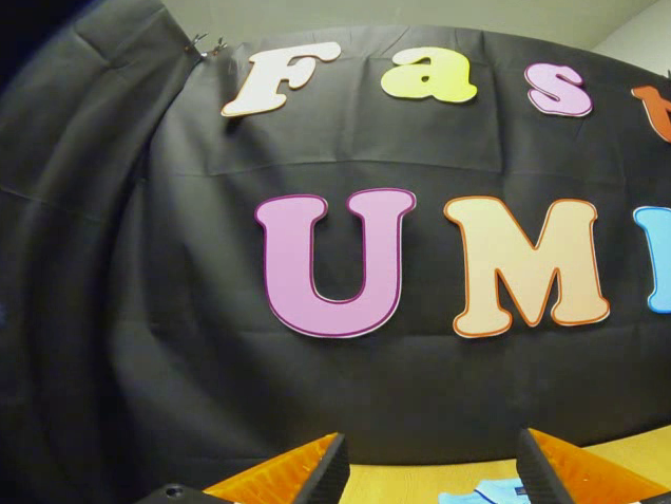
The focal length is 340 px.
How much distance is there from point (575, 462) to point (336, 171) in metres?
0.674

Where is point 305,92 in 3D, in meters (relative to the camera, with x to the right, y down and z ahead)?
(-0.105, -0.451, 0.768)

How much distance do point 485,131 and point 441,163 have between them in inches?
5.65

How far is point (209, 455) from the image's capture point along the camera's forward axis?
1.959ft

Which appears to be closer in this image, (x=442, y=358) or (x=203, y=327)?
(x=442, y=358)

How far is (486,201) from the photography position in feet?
1.967

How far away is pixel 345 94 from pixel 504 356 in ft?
2.466

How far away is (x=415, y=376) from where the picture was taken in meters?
0.567

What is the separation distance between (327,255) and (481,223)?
0.300m

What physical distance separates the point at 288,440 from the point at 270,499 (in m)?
0.638

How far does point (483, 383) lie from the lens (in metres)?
0.540

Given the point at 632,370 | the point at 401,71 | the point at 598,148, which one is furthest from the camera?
the point at 401,71

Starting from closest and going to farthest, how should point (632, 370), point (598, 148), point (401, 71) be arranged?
point (632, 370), point (598, 148), point (401, 71)

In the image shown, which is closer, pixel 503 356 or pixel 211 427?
pixel 503 356

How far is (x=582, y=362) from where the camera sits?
1.608 feet

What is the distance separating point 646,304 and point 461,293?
0.428m

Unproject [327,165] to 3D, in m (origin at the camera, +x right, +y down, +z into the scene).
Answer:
(-0.025, -0.205, 0.693)

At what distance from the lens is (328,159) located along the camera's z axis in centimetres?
69.8

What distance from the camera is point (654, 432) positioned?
0.379 metres

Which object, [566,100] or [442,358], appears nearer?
[442,358]

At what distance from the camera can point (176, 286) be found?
2.240ft

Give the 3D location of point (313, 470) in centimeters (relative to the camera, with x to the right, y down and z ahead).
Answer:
(-1.4, 8.6, 9.7)

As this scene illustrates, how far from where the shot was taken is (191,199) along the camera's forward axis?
0.725 m
